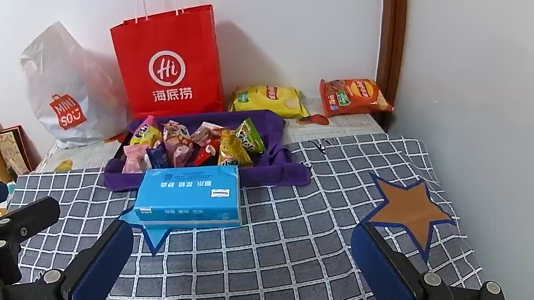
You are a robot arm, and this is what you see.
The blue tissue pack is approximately nine centimetres in width.
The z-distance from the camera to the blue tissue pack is thirty-five centimetres.
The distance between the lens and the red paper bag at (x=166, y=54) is fifty-one centimetres.
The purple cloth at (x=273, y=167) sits forty-three centimetres from the camera.
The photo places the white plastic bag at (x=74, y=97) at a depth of fifty centimetres.
